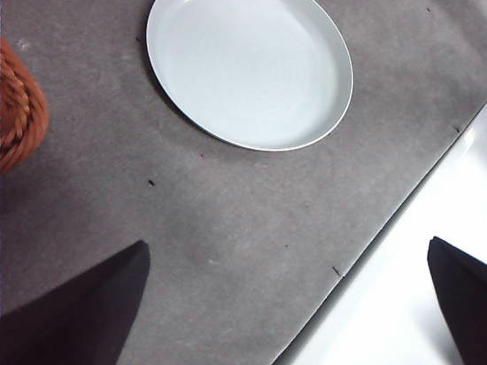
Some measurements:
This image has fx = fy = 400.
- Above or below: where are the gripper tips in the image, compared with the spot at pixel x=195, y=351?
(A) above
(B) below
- (A) above
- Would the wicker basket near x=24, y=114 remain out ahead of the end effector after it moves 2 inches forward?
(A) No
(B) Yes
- (B) Yes
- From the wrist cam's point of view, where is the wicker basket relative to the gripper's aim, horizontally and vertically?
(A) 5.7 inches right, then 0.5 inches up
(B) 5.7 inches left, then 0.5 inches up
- (B) 5.7 inches left, then 0.5 inches up
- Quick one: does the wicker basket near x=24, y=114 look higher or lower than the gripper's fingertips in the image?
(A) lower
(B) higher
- (B) higher
